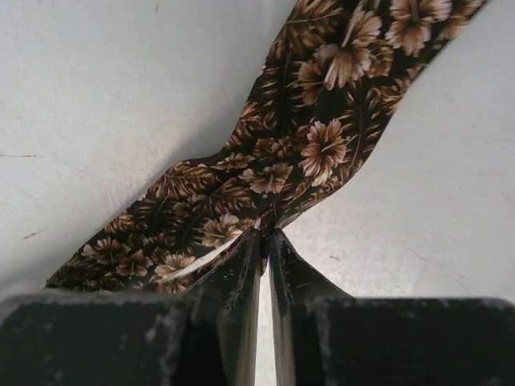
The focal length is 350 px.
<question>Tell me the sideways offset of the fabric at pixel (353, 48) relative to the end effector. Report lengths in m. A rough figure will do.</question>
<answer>Right: 0.04 m.</answer>
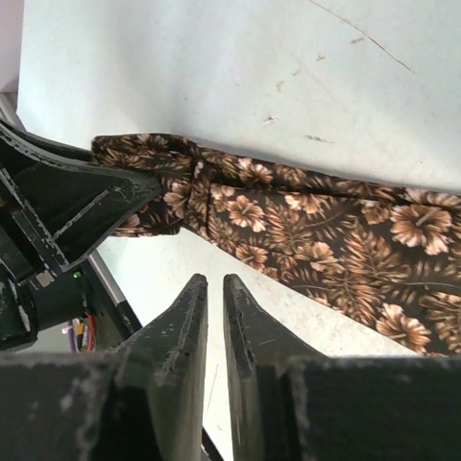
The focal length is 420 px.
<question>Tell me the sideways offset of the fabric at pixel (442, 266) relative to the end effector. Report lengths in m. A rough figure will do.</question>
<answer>Right: 0.09 m.</answer>
